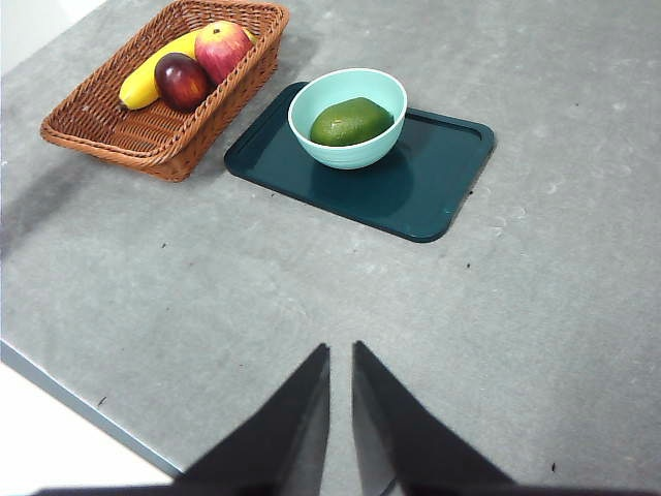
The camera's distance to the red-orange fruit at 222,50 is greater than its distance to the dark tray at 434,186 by 3.3 in.
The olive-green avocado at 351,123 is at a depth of 18.3 in.
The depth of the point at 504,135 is 19.5 in.
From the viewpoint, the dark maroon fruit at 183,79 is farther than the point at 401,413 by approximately 17.9 in.
